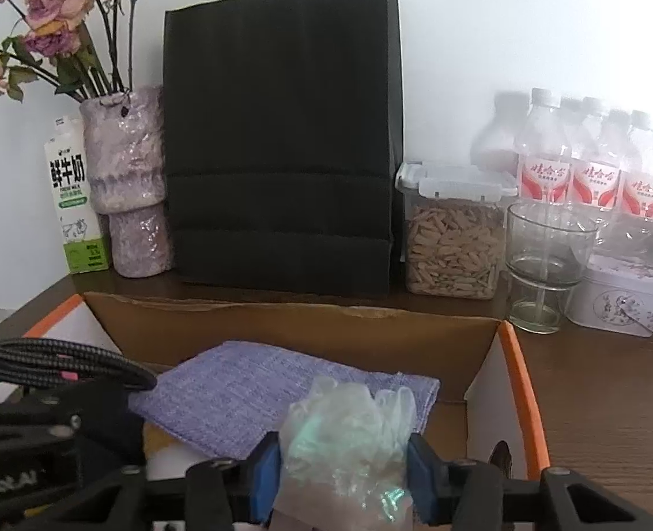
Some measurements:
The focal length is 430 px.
the tin at pixel 620,294 distance from lens - 13.7 inches
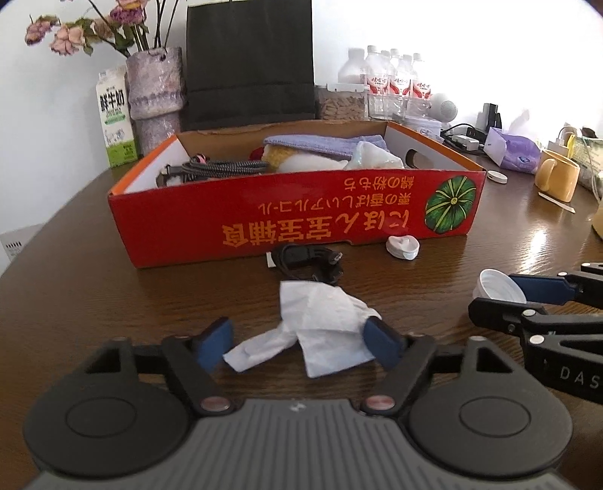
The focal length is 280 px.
the crumpled tissue at pixel 320,328 distance from lens - 5.5 inches
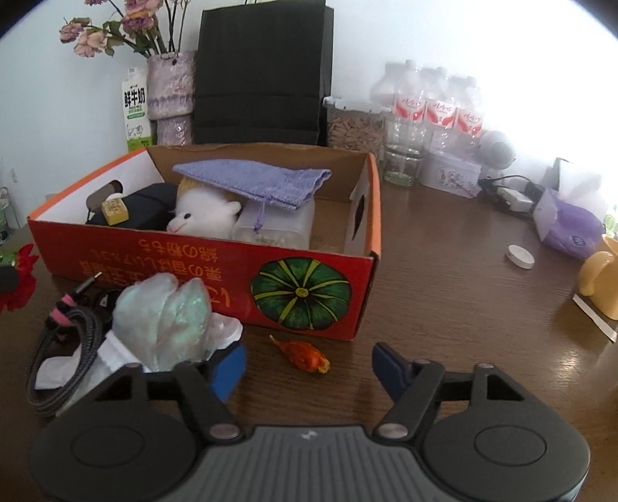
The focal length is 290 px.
the orange wrapped candy at pixel 304,354 distance from lens - 6.6 inches
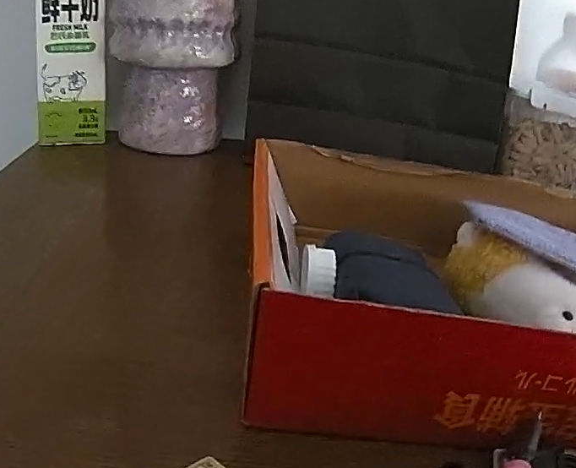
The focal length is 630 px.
the brown wooden table at pixel 19,329 distance from lens - 12.7 inches
